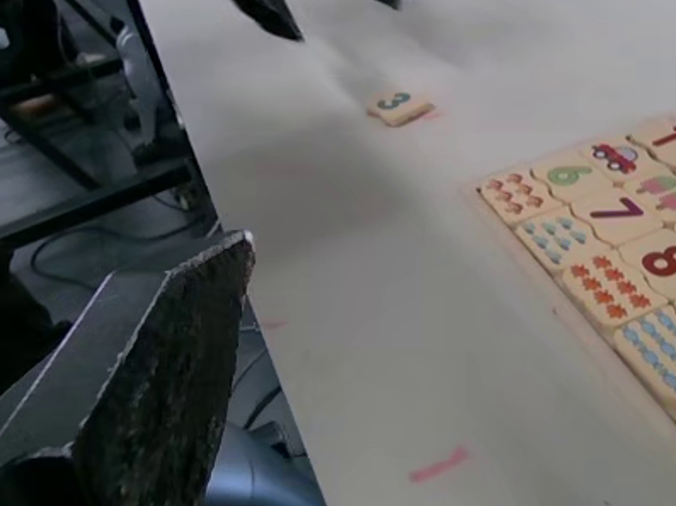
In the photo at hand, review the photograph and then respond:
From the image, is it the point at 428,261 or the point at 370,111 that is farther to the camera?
the point at 370,111

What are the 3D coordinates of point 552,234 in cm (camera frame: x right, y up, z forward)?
(9.5, 0.8, 28.6)

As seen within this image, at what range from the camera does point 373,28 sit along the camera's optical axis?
50.9cm

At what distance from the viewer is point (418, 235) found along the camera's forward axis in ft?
1.022

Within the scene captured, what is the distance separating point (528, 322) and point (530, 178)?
3.68 inches

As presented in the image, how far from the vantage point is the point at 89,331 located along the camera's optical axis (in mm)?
72

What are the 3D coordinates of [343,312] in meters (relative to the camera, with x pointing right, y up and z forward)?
(0.003, -0.025, 0.285)

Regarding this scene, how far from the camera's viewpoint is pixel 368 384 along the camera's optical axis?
253 millimetres

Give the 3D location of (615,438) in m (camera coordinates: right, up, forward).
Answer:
(0.089, -0.060, 0.210)

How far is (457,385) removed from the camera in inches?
9.53

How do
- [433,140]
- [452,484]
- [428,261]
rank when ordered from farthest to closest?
[433,140]
[428,261]
[452,484]

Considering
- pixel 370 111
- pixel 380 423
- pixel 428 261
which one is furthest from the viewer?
pixel 370 111

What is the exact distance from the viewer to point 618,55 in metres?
0.397

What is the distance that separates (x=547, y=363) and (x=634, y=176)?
11.9cm

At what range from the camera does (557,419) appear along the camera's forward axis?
0.221 meters

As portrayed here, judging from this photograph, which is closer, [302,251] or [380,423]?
[380,423]

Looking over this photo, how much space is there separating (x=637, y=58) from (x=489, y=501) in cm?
30.4

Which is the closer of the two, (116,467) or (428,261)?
(116,467)

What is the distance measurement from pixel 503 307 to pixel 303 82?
0.844 ft

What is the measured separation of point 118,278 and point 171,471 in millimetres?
22

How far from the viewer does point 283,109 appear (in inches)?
17.26

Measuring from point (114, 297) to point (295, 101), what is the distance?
382 millimetres

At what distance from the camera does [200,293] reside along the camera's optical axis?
0.086m
